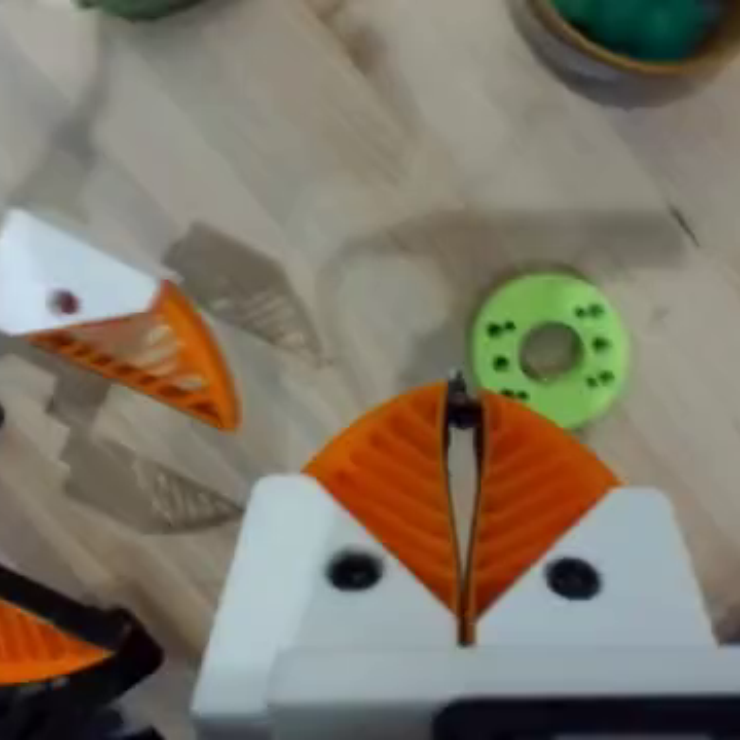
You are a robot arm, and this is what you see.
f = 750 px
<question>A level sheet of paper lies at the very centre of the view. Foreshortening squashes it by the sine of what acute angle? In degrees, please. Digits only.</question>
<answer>77</answer>
